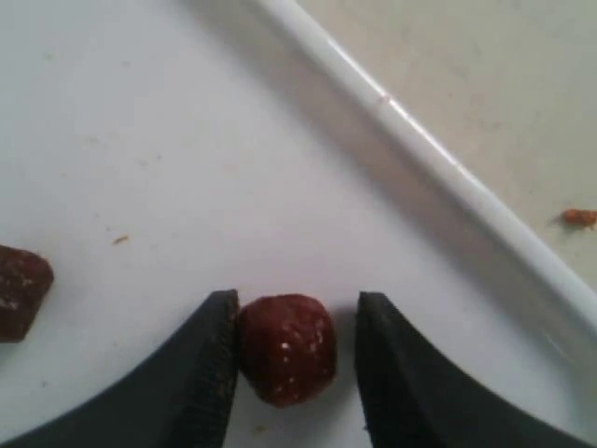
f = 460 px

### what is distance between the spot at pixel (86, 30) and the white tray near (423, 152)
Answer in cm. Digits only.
9.5

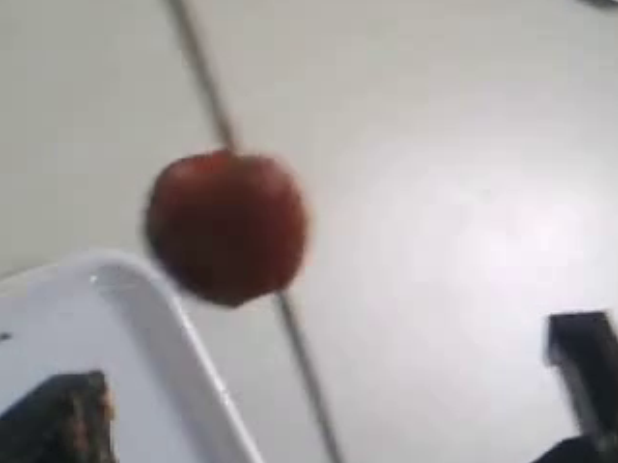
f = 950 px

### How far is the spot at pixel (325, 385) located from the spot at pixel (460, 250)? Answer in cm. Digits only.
13.9

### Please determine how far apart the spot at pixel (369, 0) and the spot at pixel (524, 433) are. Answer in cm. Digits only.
27.4

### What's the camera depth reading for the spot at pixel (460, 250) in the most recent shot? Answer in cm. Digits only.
54.8

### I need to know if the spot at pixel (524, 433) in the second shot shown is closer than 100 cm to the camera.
yes

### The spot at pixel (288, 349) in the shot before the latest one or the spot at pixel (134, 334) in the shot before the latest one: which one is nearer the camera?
spot at pixel (288, 349) in the shot before the latest one

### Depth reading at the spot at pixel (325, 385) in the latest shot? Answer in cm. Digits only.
45.2

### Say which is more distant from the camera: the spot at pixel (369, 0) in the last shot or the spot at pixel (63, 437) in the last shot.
spot at pixel (369, 0) in the last shot

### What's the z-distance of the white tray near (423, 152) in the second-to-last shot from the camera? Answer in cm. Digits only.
11.7

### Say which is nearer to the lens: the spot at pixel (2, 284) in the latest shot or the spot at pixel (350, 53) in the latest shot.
spot at pixel (2, 284) in the latest shot

